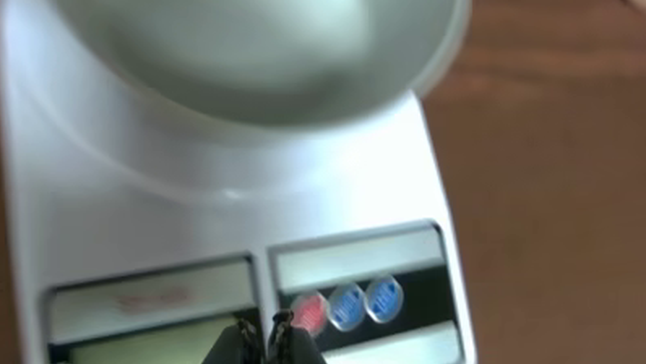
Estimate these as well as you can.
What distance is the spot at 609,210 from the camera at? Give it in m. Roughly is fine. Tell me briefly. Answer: The spot at 609,210 is at a depth of 0.27 m.
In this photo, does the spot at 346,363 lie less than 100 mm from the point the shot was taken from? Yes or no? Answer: no
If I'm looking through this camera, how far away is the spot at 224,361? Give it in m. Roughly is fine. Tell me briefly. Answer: The depth of the spot at 224,361 is 0.08 m.
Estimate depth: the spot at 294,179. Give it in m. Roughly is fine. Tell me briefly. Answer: The camera sees the spot at 294,179 at a depth of 0.18 m.
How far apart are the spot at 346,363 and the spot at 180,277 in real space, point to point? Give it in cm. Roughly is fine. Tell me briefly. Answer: The estimated distance from the spot at 180,277 to the spot at 346,363 is 6 cm.
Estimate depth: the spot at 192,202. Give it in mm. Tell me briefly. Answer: From where the picture was taken, the spot at 192,202 is about 170 mm away.
